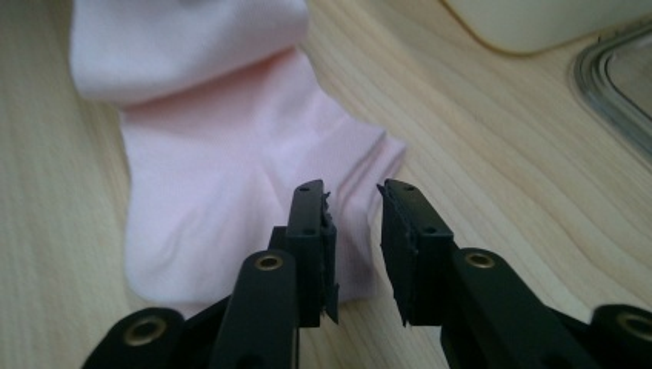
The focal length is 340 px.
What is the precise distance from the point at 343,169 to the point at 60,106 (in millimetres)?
127

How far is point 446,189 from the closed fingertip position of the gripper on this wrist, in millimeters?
45

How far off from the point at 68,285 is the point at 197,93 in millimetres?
77

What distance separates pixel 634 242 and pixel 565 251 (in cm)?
2.9

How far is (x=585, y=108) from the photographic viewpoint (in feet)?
0.519

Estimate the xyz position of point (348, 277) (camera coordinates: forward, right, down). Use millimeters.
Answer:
(99, 7, 28)

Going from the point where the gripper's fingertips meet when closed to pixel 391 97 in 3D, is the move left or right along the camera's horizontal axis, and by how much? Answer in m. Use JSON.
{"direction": "right", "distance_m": 0.022}

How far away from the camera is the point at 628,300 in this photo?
118 mm

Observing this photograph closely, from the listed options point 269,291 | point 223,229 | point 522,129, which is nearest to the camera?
point 269,291

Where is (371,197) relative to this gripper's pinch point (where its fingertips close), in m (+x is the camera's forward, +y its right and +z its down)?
(-0.007, 0.006, -0.002)

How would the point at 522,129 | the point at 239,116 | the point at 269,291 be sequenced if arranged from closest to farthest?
1. the point at 269,291
2. the point at 239,116
3. the point at 522,129

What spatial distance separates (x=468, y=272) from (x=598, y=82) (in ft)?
0.526

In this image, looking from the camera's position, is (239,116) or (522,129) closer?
(239,116)

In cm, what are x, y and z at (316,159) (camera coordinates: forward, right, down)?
(10.7, -0.3, -0.8)

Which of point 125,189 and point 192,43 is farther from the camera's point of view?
point 125,189

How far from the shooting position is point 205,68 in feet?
0.343

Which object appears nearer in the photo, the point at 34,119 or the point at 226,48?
the point at 226,48

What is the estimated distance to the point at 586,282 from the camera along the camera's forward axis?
4.72 inches

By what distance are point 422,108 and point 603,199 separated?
0.083 m

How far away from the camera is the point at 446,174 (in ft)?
0.450

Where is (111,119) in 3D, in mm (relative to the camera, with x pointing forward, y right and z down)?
(140, -90, -27)

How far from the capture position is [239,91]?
0.122 meters

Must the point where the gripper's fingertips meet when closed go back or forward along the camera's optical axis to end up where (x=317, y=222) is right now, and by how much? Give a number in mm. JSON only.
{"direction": "back", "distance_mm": 41}

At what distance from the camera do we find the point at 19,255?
11.3 cm

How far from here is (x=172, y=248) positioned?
0.096 metres

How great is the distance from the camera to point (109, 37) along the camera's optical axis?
0.323 feet

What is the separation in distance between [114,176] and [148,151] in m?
0.029
